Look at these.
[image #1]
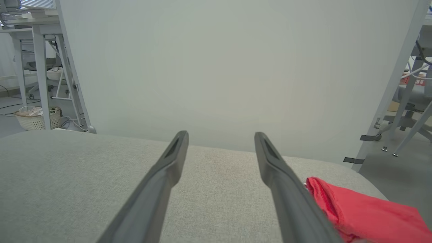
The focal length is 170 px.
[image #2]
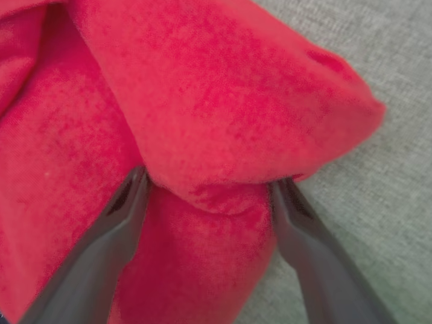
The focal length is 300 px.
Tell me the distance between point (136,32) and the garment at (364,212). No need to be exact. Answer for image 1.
That's roughly 797 mm.
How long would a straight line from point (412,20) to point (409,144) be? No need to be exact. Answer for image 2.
Just about 30 mm.
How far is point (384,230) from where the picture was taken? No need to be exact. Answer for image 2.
Approximately 78 mm.
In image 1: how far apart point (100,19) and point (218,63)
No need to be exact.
The distance is about 502 mm.
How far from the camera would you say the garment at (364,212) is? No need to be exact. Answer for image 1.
It's roughly 243 mm from the lens.
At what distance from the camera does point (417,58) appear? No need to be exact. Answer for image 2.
Somewhere near 71 mm.
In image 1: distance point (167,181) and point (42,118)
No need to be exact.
It's about 1806 mm.
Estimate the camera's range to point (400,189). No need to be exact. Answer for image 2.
Depth: 75 mm.
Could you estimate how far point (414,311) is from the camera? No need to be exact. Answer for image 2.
77 mm, roughly.
